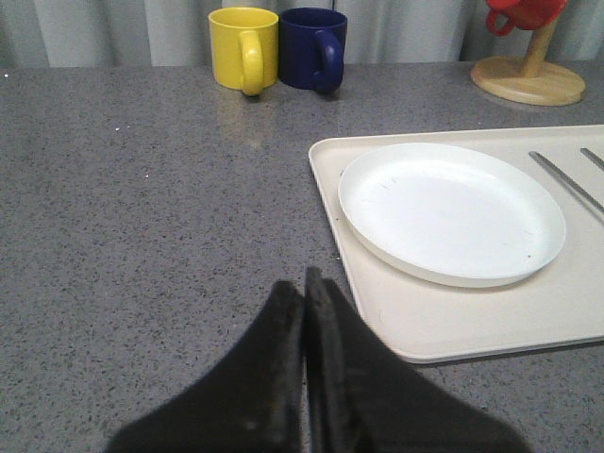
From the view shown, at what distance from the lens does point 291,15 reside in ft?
2.02

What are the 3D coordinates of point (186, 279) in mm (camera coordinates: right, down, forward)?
(-85, 54, 337)

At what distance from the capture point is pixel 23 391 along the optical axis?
0.874 feet

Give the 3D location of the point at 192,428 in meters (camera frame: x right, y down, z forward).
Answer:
(-0.014, 0.028, 0.058)

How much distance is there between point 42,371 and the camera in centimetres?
27.7

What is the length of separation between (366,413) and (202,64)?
67.6cm

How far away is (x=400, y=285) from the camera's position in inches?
13.38

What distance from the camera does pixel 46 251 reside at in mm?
355

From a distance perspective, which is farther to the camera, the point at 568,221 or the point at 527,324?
the point at 568,221

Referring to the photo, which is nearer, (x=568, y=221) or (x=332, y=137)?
(x=568, y=221)

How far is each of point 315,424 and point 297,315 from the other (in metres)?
0.02

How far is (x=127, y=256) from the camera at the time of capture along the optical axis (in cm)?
35.4

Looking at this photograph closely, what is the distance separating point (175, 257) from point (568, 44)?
2.297ft

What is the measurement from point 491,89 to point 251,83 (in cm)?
31.9

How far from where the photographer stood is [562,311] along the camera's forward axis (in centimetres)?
32.7

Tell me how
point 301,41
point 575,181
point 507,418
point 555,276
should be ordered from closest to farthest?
point 507,418
point 555,276
point 575,181
point 301,41

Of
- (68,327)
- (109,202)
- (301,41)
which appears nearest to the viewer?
(68,327)

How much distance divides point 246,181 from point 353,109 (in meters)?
0.20

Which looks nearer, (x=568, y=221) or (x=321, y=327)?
(x=321, y=327)

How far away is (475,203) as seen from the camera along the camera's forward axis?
421mm

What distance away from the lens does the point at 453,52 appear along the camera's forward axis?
2.315 feet

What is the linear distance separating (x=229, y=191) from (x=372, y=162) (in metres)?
0.14

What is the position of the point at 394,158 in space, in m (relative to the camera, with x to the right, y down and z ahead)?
(0.093, -0.048, 0.466)
